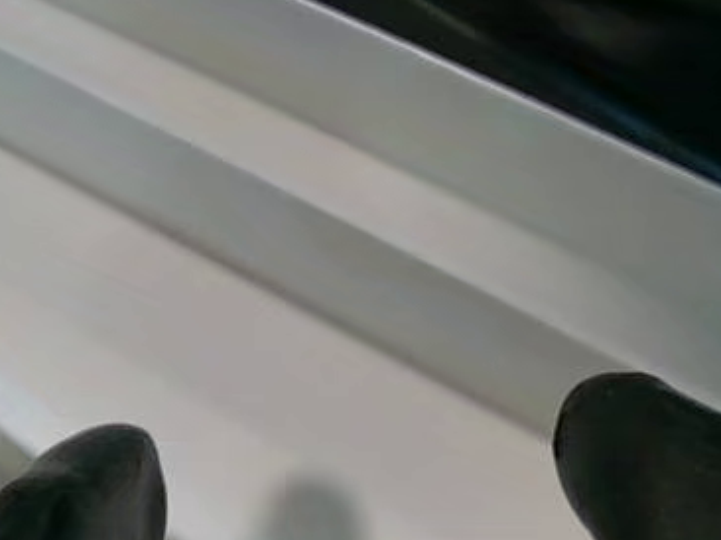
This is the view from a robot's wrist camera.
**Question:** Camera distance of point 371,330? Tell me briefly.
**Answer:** By my estimate, point 371,330 is 19.7 cm from the camera.

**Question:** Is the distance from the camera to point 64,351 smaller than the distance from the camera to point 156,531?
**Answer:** No

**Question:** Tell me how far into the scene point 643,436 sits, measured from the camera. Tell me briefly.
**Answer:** Point 643,436 appears at a camera distance of 8.6 cm.

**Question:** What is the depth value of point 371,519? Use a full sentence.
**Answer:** The estimated depth of point 371,519 from the camera is 17.8 cm.

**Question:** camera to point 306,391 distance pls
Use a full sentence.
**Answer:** Relative to the camera, point 306,391 sits at a depth of 19.2 cm.

